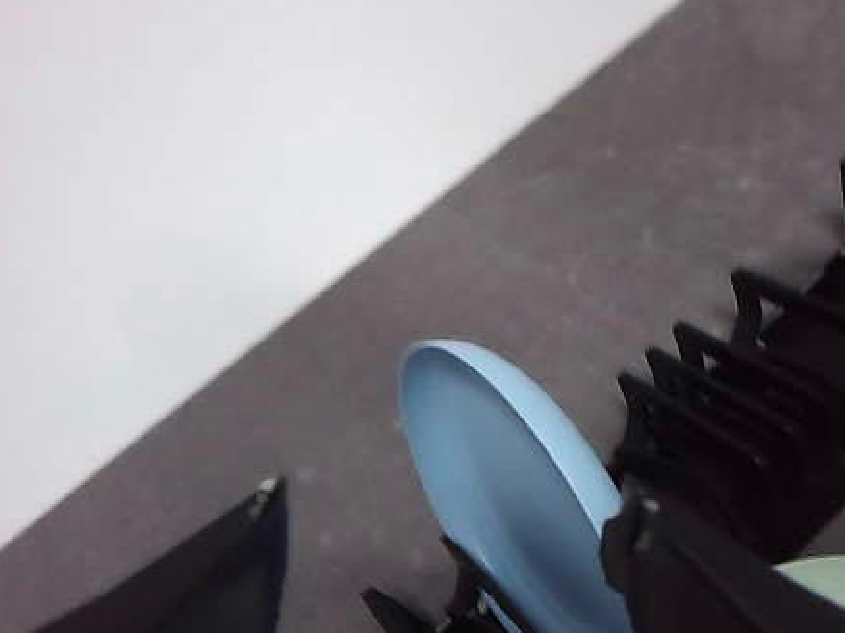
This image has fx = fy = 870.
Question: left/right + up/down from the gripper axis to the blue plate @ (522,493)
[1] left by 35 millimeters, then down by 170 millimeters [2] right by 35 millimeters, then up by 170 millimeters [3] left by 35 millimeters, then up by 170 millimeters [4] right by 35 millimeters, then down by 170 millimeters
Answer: 4

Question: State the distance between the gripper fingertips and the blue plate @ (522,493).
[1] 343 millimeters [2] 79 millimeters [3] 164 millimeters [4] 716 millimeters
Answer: 1

